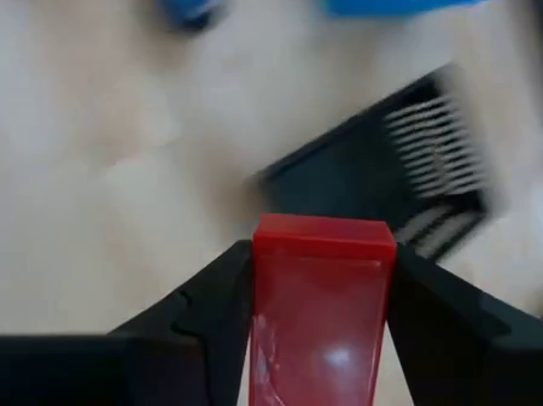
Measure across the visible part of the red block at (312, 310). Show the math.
True size ≈ 3.1 cm
Endpoints: (254, 309), (385, 312)
Apparent size = √((385 − 254)² + (312 − 309)²) = 131 px
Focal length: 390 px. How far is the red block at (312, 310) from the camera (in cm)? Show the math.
Distance = focal length × true size / apparent size = 390 × 3.1 / 131 = 9.2 cm
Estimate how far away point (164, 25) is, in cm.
24.1
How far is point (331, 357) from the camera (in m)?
0.095
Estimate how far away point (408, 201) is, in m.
0.311
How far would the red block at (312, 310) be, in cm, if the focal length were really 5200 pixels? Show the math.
Distance = focal length × true size / apparent size = 5200 × 3.1 / 131 = 123.1 cm
